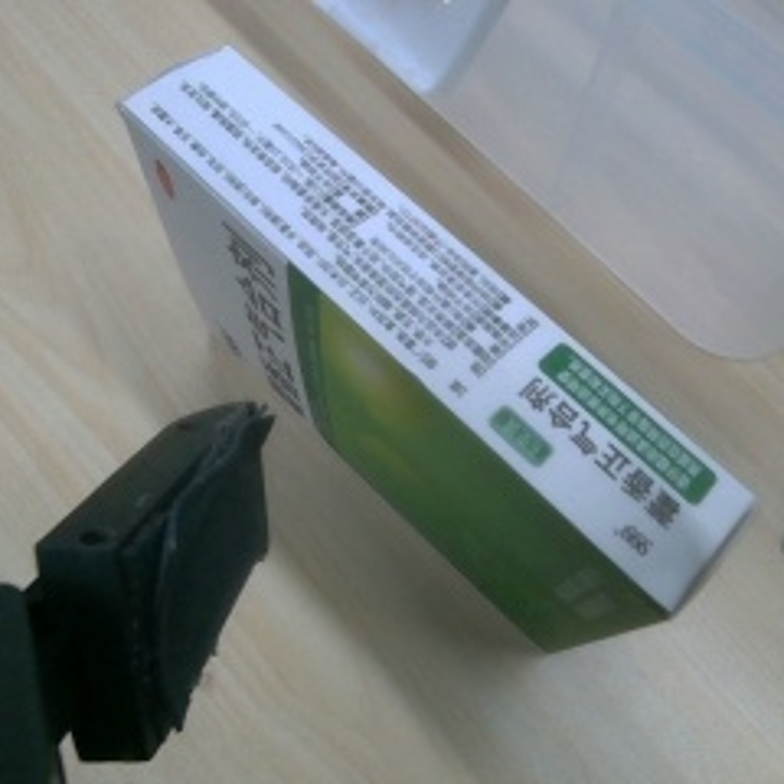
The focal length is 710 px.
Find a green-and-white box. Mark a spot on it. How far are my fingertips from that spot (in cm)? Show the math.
Where the fingertips would meet: at (515, 433), depth ≈ 11.2 cm
Green-and-white box: at (423, 351), depth ≈ 12.1 cm
Ahead = object depth - fingertip depth = 12.1 - 11.2 = 0.9 cm
Right of the fingertips ≈ -1.5 cm
Down from the fingertips ≈ -1.3 cm
Straight-line distance = sqrt(ahead^2 + right^2 + down^2) = sqrt(0.9^2 + (-1.5)^2 + (-1.3)^2) = 2.2 cm
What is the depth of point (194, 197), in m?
0.140
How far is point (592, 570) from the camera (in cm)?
12.0
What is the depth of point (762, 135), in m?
0.173
